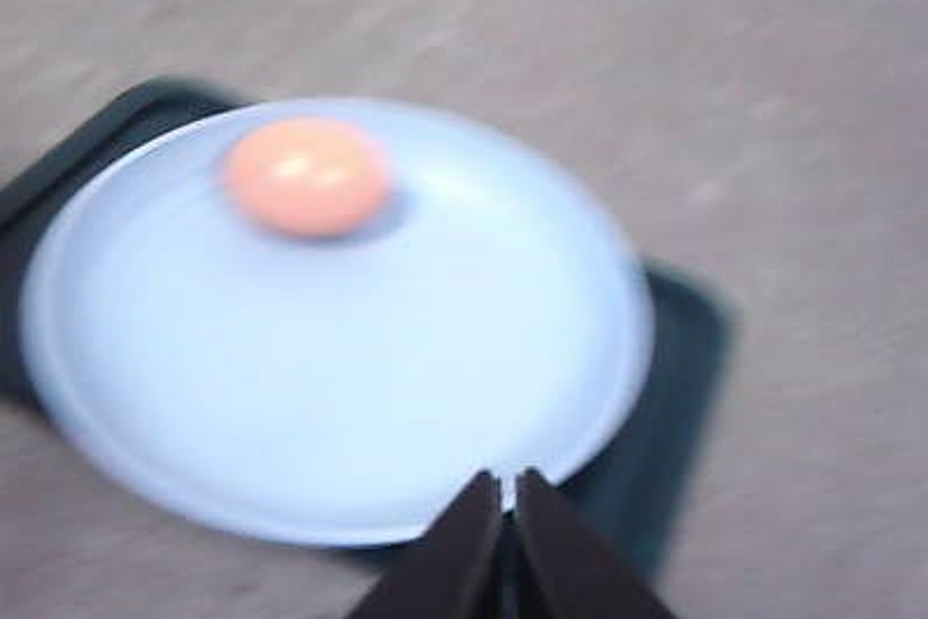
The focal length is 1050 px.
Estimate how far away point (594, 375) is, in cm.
35.5
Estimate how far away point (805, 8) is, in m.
0.606
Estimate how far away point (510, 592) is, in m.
0.108
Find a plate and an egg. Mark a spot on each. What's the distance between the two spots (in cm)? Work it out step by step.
Plate: pixel (280, 389), depth ≈ 34.3 cm
Egg: pixel (305, 175), depth ≈ 36.8 cm
Difference across the image ≈ 7.2 cm
Depth difference = 36.8 - 34.3 = 2.5 cm
Distance = sqrt(difference across the image^2 + depth difference^2) = sqrt(7.2^2 + 2.5^2) = 7.6 cm
